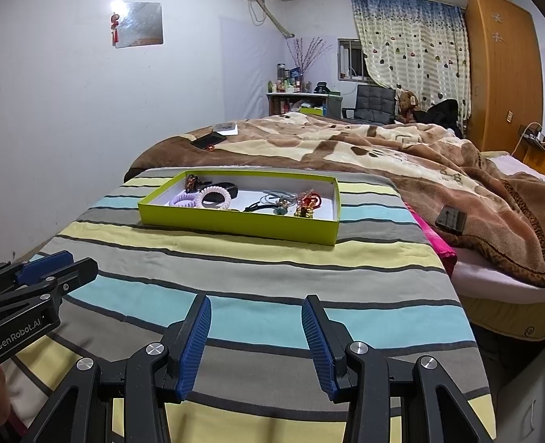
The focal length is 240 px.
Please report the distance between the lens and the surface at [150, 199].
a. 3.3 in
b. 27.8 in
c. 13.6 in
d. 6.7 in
c
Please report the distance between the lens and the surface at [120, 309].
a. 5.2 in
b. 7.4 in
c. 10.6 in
b
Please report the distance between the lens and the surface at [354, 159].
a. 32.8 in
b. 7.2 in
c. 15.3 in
a
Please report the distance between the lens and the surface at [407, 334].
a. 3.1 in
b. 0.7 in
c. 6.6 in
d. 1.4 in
c
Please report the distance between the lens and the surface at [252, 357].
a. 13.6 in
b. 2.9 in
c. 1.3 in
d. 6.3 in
d
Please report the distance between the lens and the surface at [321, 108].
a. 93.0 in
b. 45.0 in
a
